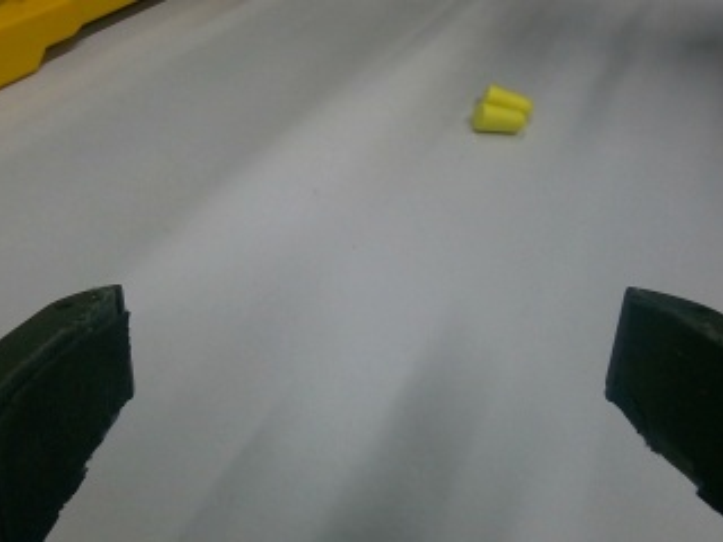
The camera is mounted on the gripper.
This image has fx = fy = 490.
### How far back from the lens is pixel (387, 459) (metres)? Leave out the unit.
0.134

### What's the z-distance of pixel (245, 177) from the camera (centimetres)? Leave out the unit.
19.1

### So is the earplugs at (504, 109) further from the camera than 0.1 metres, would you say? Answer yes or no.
yes

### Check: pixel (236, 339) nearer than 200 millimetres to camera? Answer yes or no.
yes

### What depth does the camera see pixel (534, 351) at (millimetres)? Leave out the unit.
165

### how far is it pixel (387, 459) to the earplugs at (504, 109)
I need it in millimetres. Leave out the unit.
173

